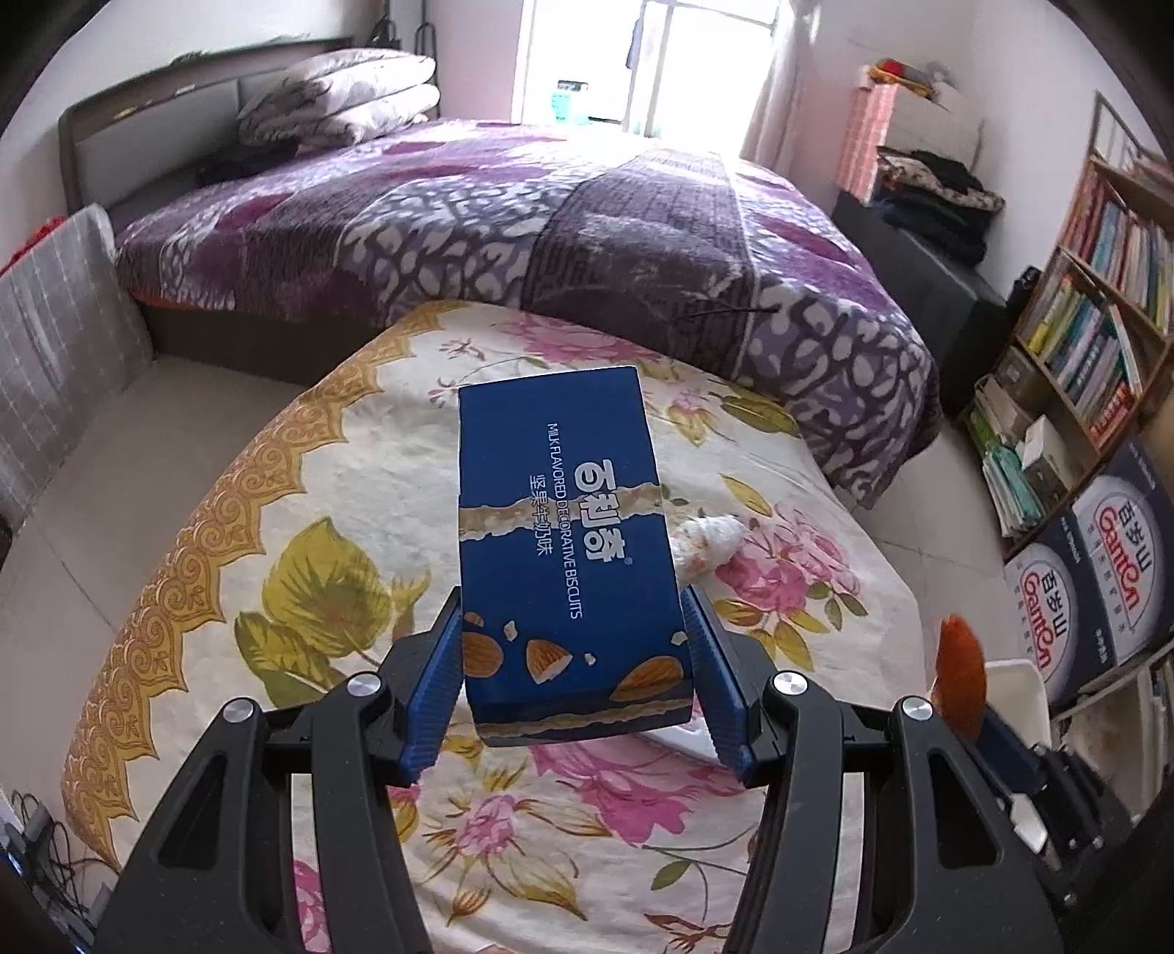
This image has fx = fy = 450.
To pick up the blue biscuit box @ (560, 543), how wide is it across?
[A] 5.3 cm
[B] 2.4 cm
A
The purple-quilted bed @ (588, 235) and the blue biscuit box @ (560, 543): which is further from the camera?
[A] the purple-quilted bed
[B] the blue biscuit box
A
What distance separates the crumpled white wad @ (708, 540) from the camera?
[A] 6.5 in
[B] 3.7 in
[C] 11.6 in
C
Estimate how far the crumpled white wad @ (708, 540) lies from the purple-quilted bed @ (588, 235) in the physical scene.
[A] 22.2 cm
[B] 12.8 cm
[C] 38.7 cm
C
